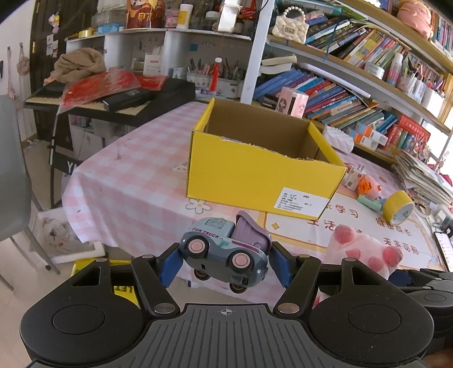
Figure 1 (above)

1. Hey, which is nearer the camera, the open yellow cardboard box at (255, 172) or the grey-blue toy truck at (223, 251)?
the grey-blue toy truck
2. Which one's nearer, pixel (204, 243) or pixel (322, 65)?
pixel (204, 243)
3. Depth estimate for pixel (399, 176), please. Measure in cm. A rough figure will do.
65 cm
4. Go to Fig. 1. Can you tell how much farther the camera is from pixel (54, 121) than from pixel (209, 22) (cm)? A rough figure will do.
20 cm
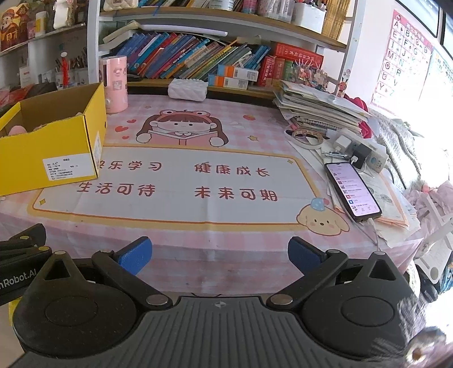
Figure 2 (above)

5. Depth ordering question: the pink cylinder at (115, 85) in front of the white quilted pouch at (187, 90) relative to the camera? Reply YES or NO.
YES
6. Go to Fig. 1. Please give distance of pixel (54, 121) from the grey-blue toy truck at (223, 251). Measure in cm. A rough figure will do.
135 cm
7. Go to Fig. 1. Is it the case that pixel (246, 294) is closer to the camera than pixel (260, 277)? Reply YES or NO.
NO
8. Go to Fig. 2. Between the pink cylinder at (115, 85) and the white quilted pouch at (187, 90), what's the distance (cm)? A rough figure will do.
23 cm
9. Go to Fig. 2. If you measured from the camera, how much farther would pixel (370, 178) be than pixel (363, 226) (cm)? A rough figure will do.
10 cm
